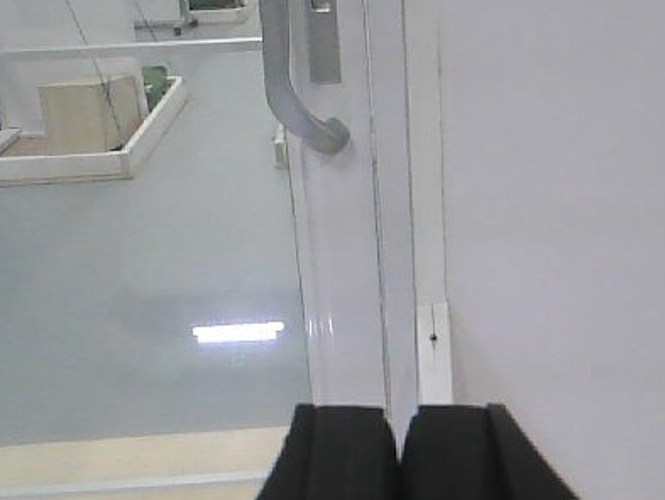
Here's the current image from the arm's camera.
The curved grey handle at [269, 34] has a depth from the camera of 66.5 centimeters.
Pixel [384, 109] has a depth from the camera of 73.9 centimeters.
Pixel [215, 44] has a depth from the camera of 75.3 centimeters.
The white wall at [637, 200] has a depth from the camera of 76.6 centimeters.
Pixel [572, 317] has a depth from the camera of 81.7 centimeters.
